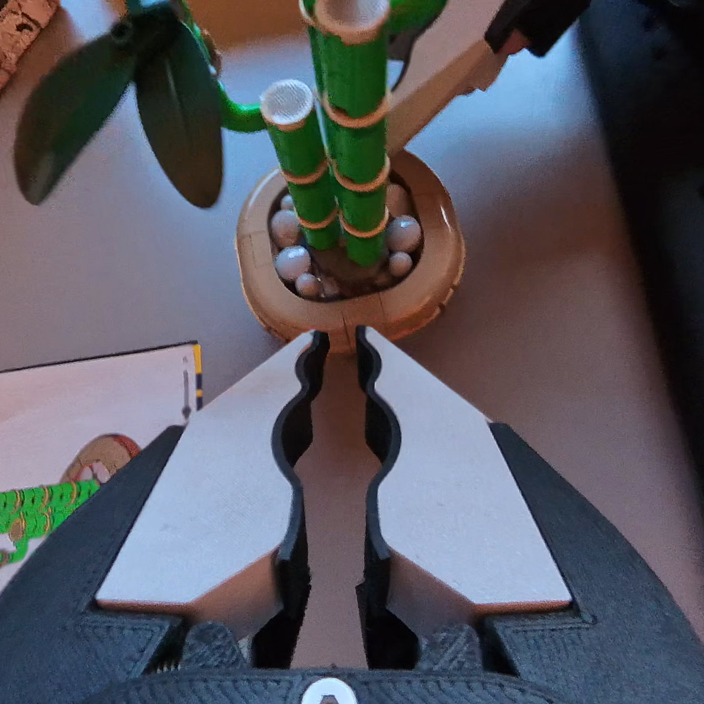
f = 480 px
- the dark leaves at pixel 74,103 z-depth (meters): 0.091
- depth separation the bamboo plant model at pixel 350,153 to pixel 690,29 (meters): 0.126
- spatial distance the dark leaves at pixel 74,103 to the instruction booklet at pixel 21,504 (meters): 0.217
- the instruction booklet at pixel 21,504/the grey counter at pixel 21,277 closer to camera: instruction booklet
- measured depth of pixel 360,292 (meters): 0.201
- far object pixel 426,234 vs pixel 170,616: pixel 426,234
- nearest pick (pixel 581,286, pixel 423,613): pixel 423,613
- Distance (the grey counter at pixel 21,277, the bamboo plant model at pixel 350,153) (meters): 0.238
